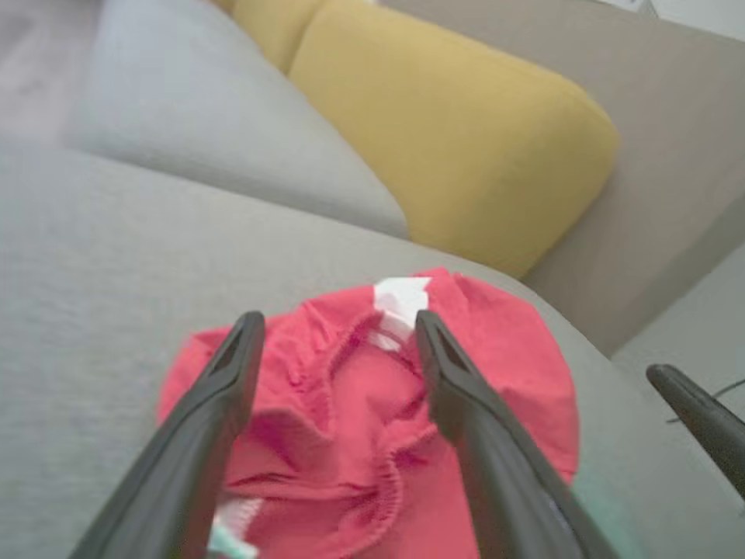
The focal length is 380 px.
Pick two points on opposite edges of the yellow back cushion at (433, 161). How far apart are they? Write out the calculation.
Real span ~ 40.7 cm
Edges: (408, 227), (480, 43)
Apparent span = sqrt((480 - 408)**2 + (227 - 43)**2) = 198 px
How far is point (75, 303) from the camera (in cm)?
18.2
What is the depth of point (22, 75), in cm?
117.5
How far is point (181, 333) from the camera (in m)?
0.198
